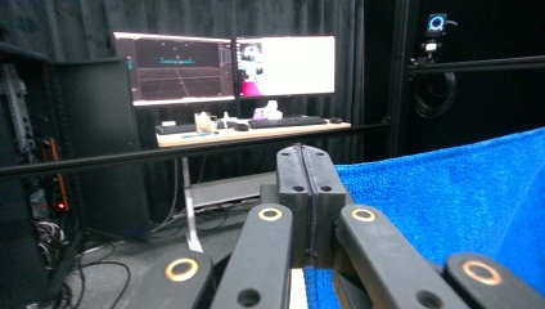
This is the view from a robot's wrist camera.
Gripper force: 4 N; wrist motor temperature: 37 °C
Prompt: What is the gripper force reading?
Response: The gripper force is 4 N.

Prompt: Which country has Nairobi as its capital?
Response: Kenya

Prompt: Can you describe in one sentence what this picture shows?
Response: A dark gripper is in the foreground beside a bright blue cloth, with a desk holding two lit monitors in front of dark curtains behind it.

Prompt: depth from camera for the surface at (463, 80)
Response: Close to 4.1 feet.

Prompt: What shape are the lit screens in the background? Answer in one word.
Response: Rectangular

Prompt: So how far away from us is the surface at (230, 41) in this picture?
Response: The surface at (230, 41) sits about 5.3 feet away.

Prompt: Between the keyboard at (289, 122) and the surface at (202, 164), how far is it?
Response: Somewhere around 2.6 feet.

